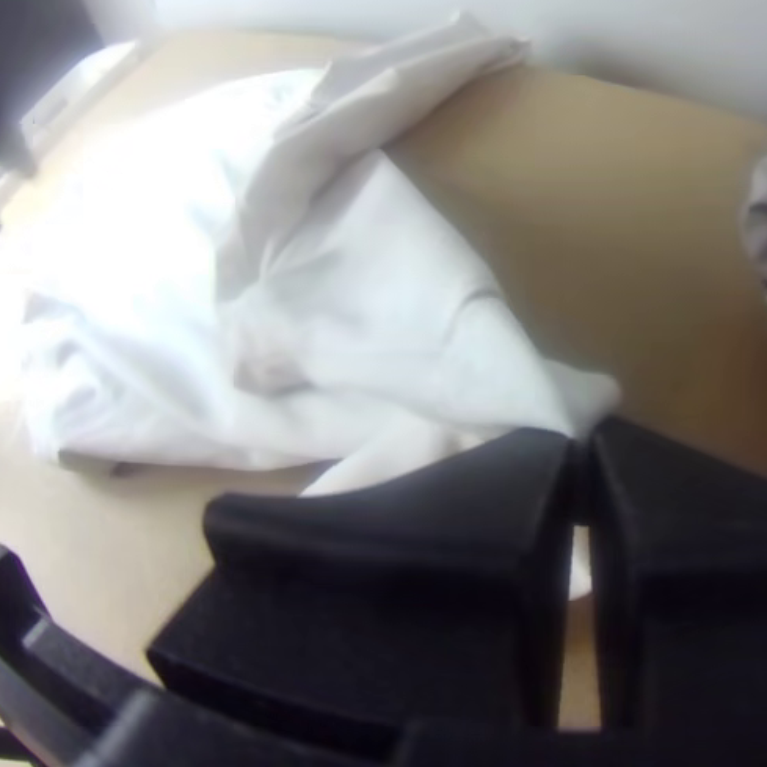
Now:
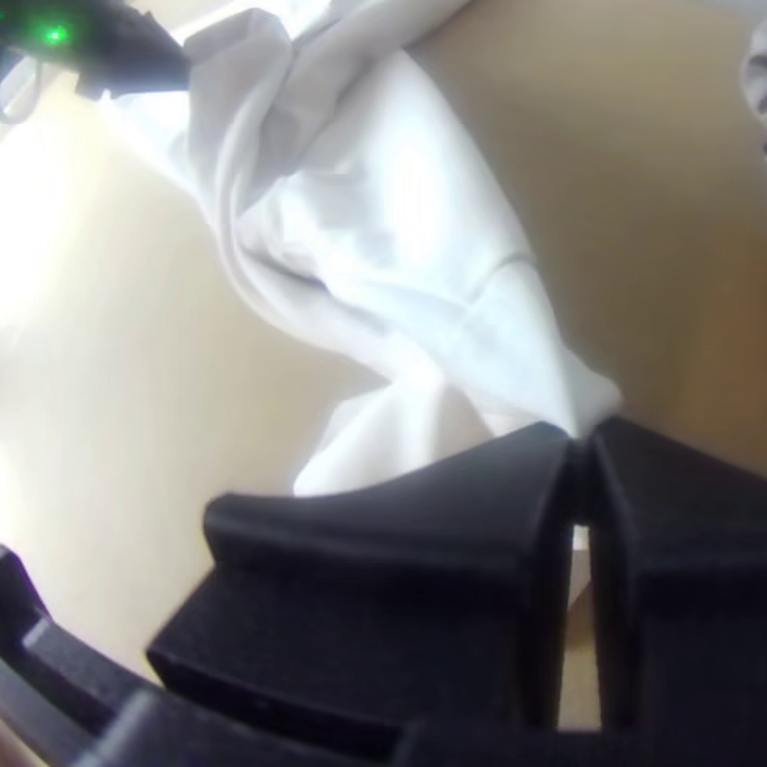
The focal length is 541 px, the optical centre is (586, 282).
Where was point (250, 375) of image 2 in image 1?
hidden
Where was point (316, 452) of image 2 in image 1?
hidden
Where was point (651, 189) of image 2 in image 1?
[645, 330]
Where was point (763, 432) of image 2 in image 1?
hidden
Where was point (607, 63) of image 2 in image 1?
[601, 180]
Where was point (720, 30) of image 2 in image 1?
[720, 135]
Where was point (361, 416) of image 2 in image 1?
hidden
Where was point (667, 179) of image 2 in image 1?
[662, 319]
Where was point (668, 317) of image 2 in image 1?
hidden
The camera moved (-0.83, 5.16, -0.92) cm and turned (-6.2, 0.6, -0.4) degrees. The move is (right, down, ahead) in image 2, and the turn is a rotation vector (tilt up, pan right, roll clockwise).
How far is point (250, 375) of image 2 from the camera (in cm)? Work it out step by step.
In image 1: hidden, so can't triangulate
Depth ≈ 25.5 cm
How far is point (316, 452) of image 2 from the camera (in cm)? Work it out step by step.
In image 1: hidden, so can't triangulate
Depth ≈ 23.5 cm
